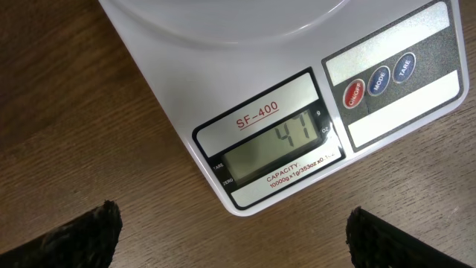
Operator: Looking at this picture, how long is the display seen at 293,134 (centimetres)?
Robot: 5.2 centimetres
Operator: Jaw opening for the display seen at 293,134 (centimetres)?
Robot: 1.6 centimetres
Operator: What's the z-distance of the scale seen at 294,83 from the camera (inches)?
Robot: 4.7 inches
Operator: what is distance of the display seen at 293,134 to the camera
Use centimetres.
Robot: 12.8 centimetres
